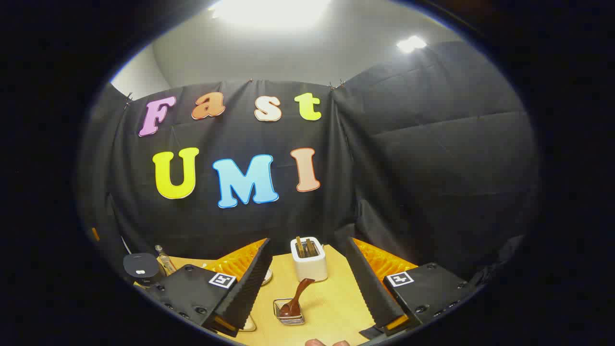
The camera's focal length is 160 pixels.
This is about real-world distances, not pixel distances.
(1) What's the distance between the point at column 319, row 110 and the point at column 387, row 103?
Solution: 524 millimeters
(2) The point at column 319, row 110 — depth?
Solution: 1098 millimeters
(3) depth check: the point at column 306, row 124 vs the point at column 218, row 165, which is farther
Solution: the point at column 306, row 124
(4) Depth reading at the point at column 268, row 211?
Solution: 890 millimeters
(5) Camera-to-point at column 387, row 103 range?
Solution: 765 millimeters
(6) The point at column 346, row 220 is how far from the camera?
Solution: 1037 millimeters
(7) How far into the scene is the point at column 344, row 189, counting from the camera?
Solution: 1066 millimeters
